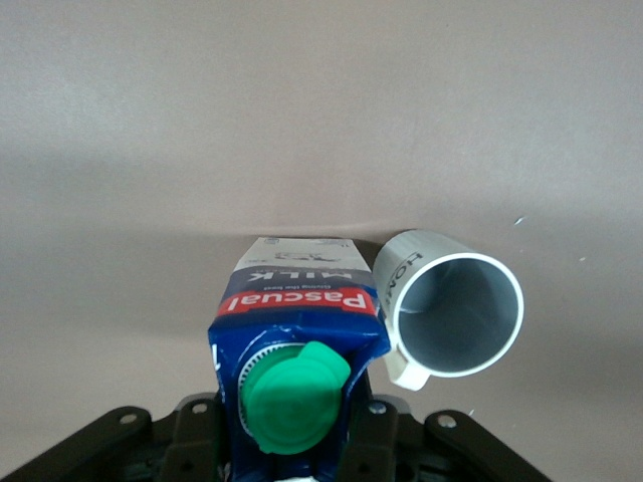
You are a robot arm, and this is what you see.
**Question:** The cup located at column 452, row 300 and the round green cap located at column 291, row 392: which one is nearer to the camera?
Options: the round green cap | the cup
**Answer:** the round green cap

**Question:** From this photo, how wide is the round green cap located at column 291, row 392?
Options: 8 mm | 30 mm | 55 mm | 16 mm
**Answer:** 30 mm

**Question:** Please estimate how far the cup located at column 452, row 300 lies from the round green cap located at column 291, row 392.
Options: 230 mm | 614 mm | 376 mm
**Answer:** 230 mm

